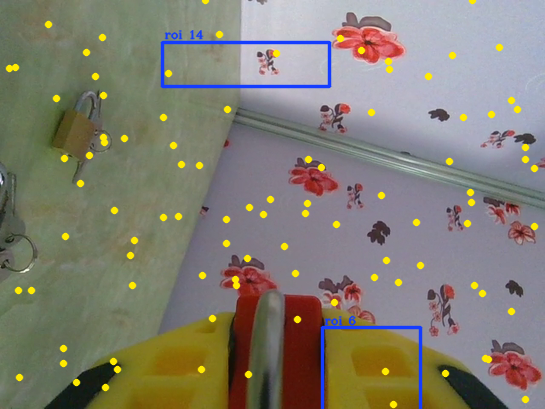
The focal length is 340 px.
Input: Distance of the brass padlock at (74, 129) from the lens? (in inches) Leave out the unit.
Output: 7.7
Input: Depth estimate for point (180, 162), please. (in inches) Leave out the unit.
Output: 17.8
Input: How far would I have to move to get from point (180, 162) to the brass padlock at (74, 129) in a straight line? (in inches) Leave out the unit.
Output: 10.1
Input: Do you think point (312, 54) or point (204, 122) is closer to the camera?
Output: point (204, 122)
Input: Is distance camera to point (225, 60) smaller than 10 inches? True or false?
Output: false
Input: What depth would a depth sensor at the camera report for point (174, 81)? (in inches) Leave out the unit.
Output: 13.9
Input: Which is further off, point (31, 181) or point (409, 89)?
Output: point (409, 89)
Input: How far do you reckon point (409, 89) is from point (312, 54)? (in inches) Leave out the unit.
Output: 7.5
